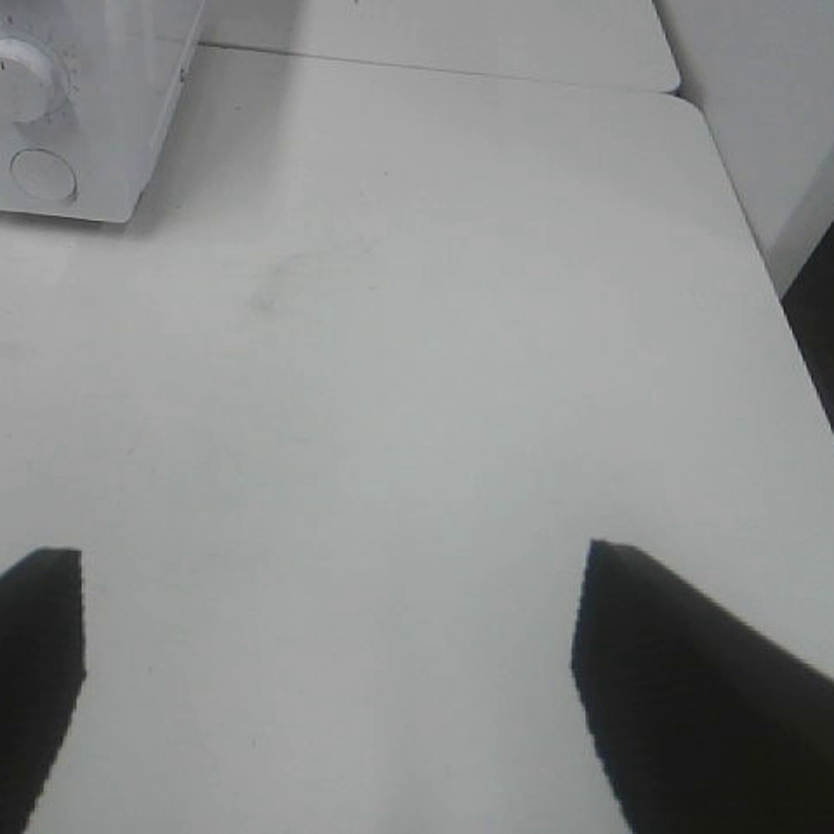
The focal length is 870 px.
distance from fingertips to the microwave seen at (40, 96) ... 39.0 cm
